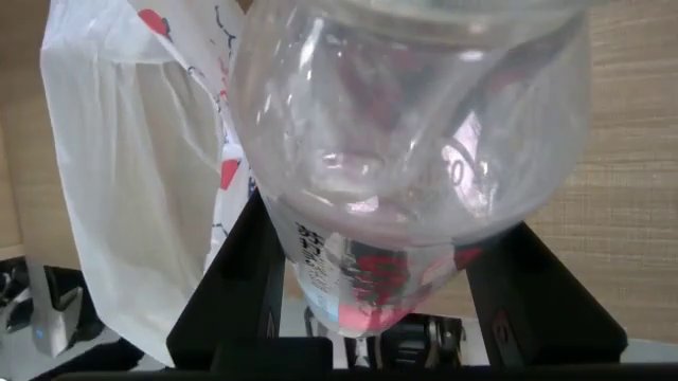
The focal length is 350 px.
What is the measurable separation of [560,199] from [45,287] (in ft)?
6.58

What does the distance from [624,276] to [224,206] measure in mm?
315

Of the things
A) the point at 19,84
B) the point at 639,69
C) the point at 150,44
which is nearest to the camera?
the point at 639,69

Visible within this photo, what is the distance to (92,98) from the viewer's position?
0.36 m

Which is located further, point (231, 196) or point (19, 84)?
point (19, 84)

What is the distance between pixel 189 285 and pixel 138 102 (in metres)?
0.21

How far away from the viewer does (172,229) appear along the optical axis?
38.5 cm

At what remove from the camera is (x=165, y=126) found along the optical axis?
0.40 meters

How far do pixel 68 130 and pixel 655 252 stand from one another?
0.52m

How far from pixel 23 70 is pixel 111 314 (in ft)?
1.67

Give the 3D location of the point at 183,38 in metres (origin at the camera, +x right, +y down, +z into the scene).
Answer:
(-0.124, -0.118, 0.279)

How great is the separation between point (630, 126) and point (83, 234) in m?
0.47

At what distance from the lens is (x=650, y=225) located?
24.8 centimetres

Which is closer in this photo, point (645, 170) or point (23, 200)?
point (645, 170)

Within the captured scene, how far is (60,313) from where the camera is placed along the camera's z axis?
1539mm

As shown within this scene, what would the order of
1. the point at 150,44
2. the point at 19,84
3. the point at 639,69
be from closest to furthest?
the point at 639,69
the point at 150,44
the point at 19,84

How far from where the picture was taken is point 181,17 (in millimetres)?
279

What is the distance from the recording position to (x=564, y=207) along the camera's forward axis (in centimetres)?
26.9

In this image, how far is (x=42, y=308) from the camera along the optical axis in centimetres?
155.4

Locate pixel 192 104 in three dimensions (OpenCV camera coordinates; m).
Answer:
(-0.172, -0.096, 0.410)

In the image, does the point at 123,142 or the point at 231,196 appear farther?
the point at 123,142

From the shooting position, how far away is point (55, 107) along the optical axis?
0.34 meters

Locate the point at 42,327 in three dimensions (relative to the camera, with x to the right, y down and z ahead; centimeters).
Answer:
(-133.8, 64.8, 156.0)
